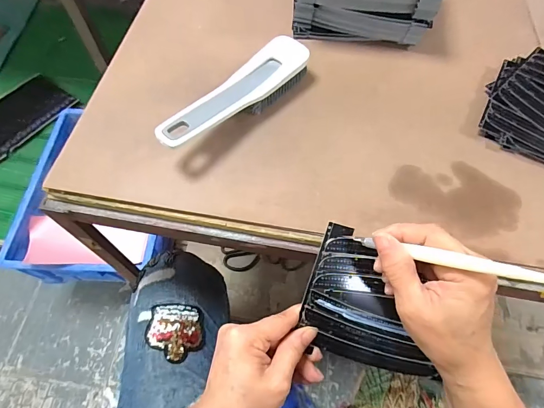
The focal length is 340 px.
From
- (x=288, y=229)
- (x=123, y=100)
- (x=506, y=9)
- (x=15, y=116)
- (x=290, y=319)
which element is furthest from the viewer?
(x=15, y=116)

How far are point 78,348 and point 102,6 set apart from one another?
155.5 cm

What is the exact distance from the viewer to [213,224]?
0.328 meters

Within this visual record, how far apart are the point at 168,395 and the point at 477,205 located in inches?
16.51

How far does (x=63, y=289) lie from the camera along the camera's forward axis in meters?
1.071

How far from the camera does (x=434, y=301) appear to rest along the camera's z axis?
23.1 centimetres

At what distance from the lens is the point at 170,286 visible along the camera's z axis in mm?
492

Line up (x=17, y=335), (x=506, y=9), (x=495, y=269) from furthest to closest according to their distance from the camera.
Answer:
(x=17, y=335), (x=506, y=9), (x=495, y=269)

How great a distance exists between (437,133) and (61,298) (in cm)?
113.8

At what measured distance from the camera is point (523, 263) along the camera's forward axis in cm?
30.7

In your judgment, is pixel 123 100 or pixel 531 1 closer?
pixel 123 100

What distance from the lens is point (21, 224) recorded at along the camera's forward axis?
84.5cm

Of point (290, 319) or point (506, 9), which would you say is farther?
point (506, 9)

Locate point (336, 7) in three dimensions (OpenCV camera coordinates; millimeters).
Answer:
(78, -236, 414)

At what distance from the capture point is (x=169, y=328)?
0.465 m

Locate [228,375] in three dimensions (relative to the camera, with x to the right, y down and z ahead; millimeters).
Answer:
(-32, 128, 258)

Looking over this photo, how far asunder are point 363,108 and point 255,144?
0.127 m

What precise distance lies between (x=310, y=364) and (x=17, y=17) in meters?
1.637

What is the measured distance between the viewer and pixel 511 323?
77.1 cm

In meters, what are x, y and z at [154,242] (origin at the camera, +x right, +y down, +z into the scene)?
(-0.277, 0.091, 0.808)

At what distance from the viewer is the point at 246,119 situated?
14.44 inches

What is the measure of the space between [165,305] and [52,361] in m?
0.756

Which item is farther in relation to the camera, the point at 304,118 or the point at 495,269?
the point at 304,118
